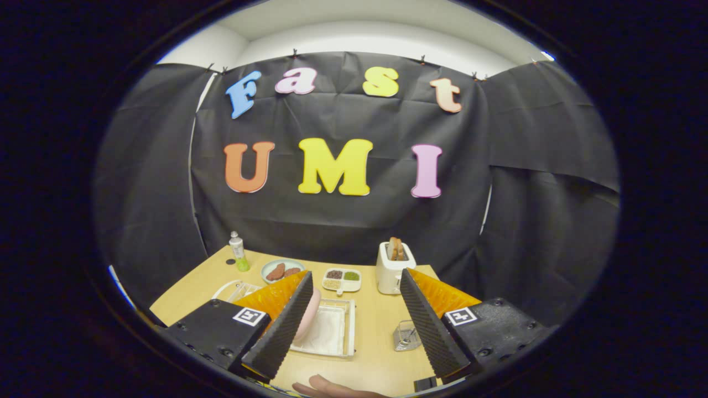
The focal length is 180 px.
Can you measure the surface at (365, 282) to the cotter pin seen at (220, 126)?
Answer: Not in view
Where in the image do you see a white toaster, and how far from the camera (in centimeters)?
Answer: (394, 268), 55.9cm
